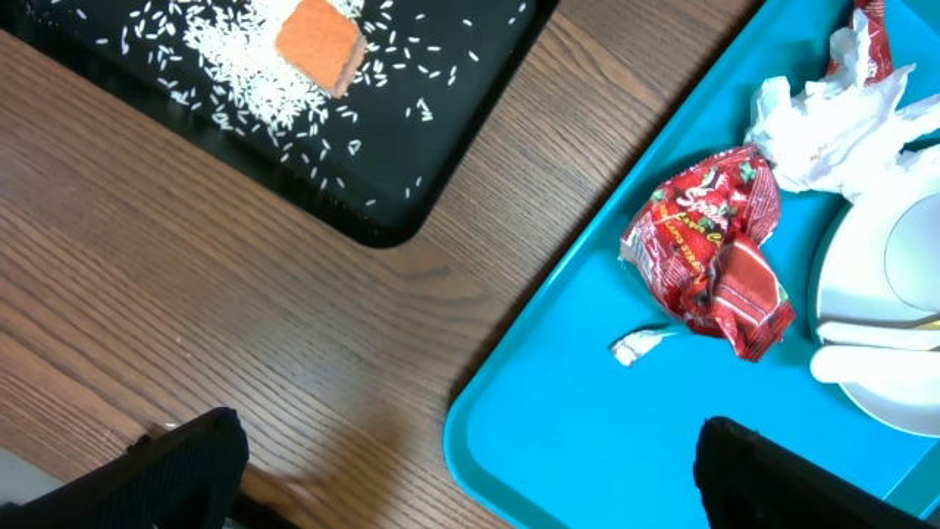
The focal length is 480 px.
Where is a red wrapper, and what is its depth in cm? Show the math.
Pixel: (696, 232)
Endpoints: (669, 179), (789, 324)
Span in the image = √((789 − 669)² + (324 − 179)²) = 188 px
Actual span ≈ 11.1 cm
Depth = focal length × actual span / span in the image = 480 × 11.1 / 188 = 28.3 cm
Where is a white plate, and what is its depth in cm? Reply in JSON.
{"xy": [857, 299], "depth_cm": 29.9}
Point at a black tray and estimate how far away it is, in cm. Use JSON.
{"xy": [373, 200], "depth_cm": 28.8}
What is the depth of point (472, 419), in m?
0.308
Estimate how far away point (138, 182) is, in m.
0.284
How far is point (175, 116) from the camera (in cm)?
27.7
